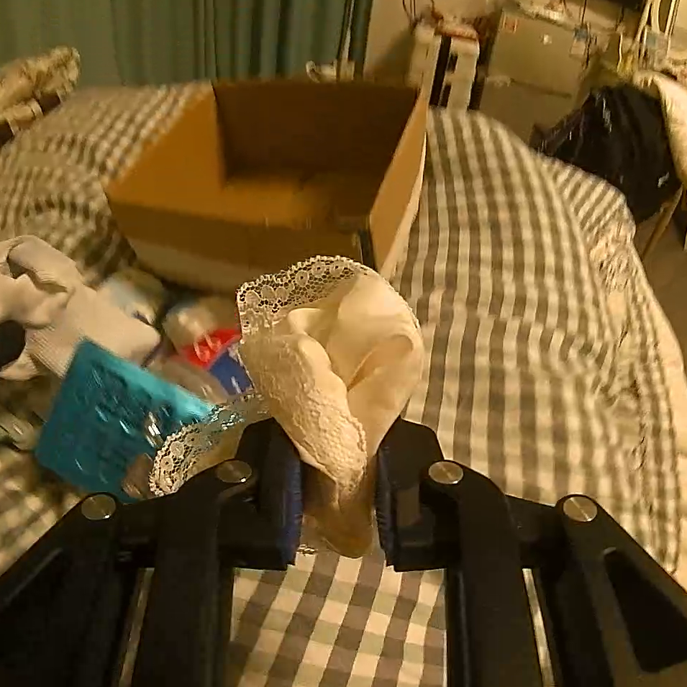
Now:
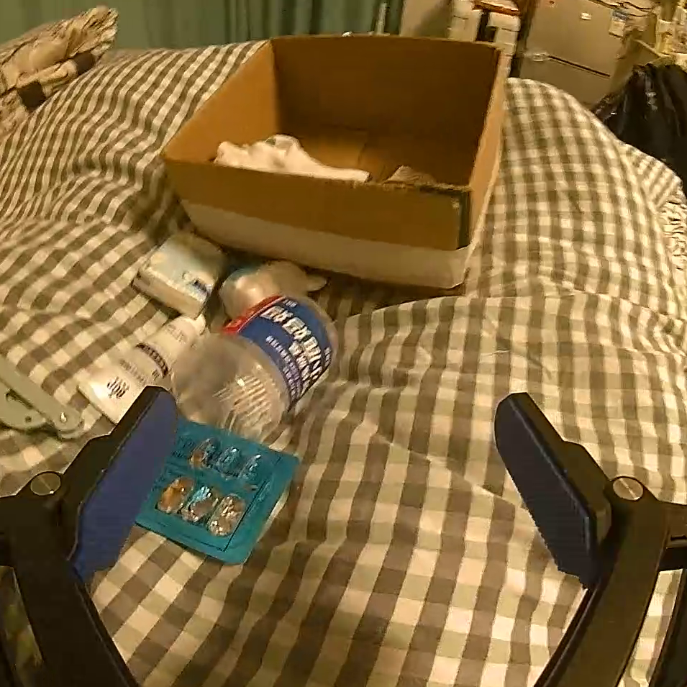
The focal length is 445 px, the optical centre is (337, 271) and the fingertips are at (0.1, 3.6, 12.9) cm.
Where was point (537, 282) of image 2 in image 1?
[450, 309]
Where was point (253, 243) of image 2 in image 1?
[189, 277]
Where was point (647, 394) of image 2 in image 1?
[548, 415]
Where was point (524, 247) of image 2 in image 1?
[441, 275]
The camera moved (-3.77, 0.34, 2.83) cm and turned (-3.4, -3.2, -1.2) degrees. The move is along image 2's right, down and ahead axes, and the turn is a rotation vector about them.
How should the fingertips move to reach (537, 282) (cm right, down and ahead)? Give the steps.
In image 1: (450, 309)
Lens distortion: too large to triangulate
Estimated depth: about 27.4 cm
Right of the camera: about 13.2 cm
Down from the camera: about 0.7 cm
Offset = (right, down, depth) - fingertips = (13.2, 0.7, 27.4) - (0.1, 3.6, 12.9) = (13.1, -2.9, 14.5) cm
Is that point where the fingertips would close? no
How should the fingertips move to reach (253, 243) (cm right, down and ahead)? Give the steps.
In image 1: (189, 277)
Lens distortion: too large to triangulate
Estimated depth: about 31.9 cm
Right of the camera = (x - centre x) * depth / focal length = (253 - 337) * 31.9 / 445 = -6.0 cm
Down from the camera = (y - centre y) * depth / focal length = (243 - 271) * 31.9 / 445 = -2.0 cm
Offset = (right, down, depth) - fingertips = (-6.0, -2.0, 31.9) - (0.1, 3.6, 12.9) = (-6.1, -5.6, 19.0) cm
Is that point where the fingertips would close? no
